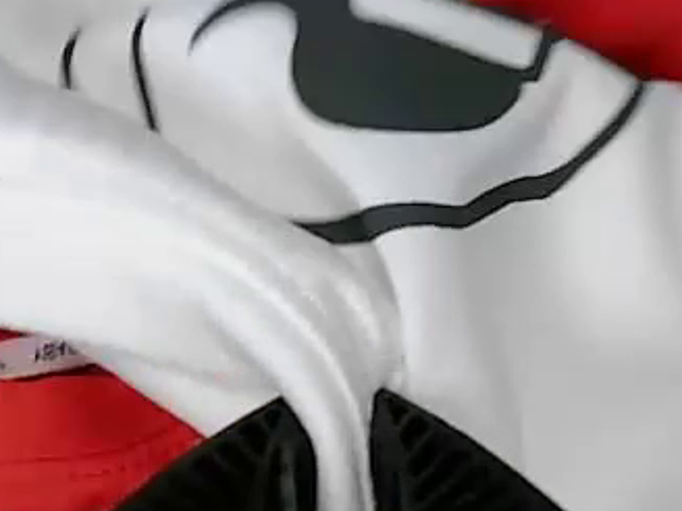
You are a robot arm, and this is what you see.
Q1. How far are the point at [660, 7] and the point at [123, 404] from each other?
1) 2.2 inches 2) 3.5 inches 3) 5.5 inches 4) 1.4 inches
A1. 3) 5.5 inches

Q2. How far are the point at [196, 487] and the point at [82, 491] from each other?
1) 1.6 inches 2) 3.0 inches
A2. 2) 3.0 inches

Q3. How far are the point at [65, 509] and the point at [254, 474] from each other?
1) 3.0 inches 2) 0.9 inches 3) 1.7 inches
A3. 1) 3.0 inches

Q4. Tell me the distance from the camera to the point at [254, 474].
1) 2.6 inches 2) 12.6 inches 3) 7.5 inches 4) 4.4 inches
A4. 4) 4.4 inches

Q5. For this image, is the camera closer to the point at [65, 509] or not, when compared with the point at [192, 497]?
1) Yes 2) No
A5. 2) No

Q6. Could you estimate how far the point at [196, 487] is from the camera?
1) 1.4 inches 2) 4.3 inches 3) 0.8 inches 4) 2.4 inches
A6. 2) 4.3 inches

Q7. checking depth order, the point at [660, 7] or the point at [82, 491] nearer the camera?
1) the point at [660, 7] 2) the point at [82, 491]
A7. 2) the point at [82, 491]

